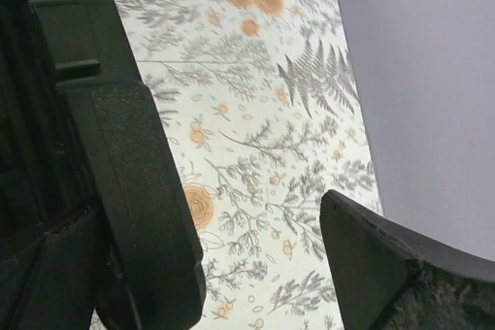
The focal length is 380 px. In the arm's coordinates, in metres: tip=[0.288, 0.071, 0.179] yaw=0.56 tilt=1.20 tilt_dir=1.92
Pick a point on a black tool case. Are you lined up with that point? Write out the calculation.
Black tool case: pixel (0, 84)
Where the gripper would land if it went straight down: (116, 231)
Error right in the image ≈ -0.093 m
Error up in the image ≈ 0.093 m
Image right, in the arm's axes = (cos(yaw), sin(yaw)) = (cos(0.56), sin(0.56)) = (0.847, 0.531)
Image up, in the arm's axes = (-sin(yaw), cos(yaw)) = (-0.531, 0.847)
Move = error right × image right + error up × image up = -0.093 × (0.847, 0.531) + 0.093 × (-0.531, 0.847) = (-0.128, 0.029) m
New position = tip + move = (0.288, 0.071) + (-0.128, 0.029) = (0.160, 0.100) m
Distance to move = √((-0.128)² + 0.029²) = 0.131 m
Lined up (within 0.02 m)? 0.131 ≥ 0.02, so no
